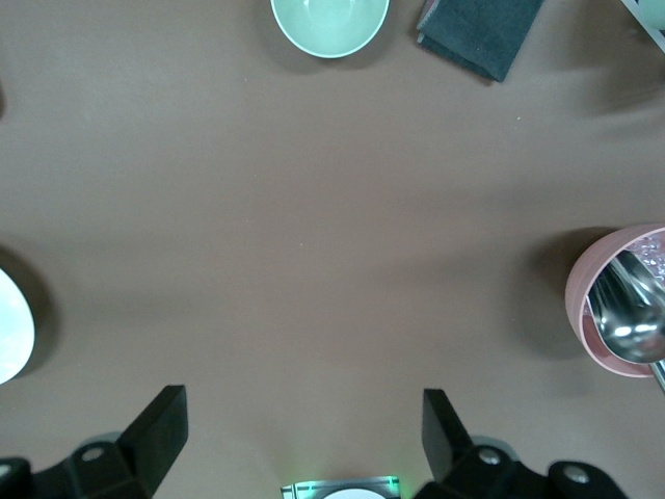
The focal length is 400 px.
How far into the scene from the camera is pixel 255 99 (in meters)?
0.482

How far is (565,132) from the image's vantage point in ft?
1.656

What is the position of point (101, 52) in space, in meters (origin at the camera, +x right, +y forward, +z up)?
(-0.271, 0.462, 0.230)

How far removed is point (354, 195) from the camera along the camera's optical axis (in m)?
0.522

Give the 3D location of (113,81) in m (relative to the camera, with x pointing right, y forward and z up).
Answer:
(-0.262, 0.472, 0.201)

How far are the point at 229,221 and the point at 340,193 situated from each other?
0.493 feet

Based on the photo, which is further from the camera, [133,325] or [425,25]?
[133,325]

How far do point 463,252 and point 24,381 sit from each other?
66.7 cm

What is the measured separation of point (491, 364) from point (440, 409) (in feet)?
1.747

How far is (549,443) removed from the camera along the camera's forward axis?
65.6cm

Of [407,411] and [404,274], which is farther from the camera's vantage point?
[407,411]

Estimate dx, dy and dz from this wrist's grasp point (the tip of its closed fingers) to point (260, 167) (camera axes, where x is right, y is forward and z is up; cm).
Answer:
(-8.4, 34.4, 16.5)

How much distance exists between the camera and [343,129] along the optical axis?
0.497m

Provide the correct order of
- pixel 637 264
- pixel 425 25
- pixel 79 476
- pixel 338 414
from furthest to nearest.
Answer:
1. pixel 338 414
2. pixel 637 264
3. pixel 425 25
4. pixel 79 476

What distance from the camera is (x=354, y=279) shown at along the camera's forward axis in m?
0.558

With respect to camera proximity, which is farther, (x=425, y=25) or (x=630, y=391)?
(x=630, y=391)

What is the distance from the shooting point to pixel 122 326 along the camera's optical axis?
0.570 metres

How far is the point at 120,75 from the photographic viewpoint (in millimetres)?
470

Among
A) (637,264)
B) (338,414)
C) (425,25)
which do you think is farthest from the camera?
(338,414)

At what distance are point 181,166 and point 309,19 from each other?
0.232 m

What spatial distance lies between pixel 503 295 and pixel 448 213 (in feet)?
0.493

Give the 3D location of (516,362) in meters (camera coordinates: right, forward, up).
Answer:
(0.276, 0.607, -0.169)

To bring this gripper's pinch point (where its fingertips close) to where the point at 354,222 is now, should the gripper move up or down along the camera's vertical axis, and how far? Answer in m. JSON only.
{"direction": "up", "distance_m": 0.097}

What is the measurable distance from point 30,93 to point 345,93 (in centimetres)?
37.4

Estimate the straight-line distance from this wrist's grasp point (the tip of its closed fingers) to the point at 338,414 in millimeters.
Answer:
503

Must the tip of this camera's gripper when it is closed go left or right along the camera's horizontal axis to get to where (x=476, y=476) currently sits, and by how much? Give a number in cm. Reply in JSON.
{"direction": "right", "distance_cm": 4.5}

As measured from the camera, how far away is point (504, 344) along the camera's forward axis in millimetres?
596
